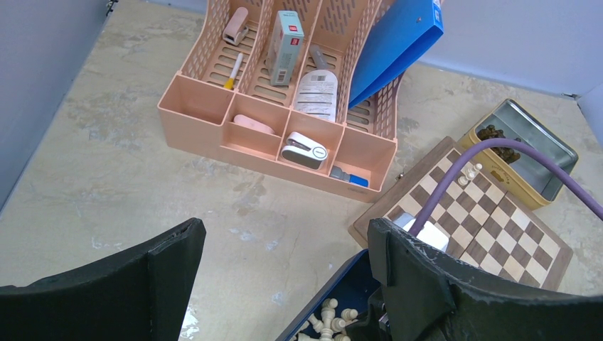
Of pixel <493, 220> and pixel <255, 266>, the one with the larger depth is pixel <493, 220>.
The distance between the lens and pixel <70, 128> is 42.6 centimetres.
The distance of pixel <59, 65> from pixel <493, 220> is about 72.4 centimetres.
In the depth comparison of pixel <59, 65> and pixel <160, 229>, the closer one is pixel <160, 229>.
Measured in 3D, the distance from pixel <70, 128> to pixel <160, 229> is 20.0 centimetres.
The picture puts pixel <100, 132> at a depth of 43.5 centimetres.
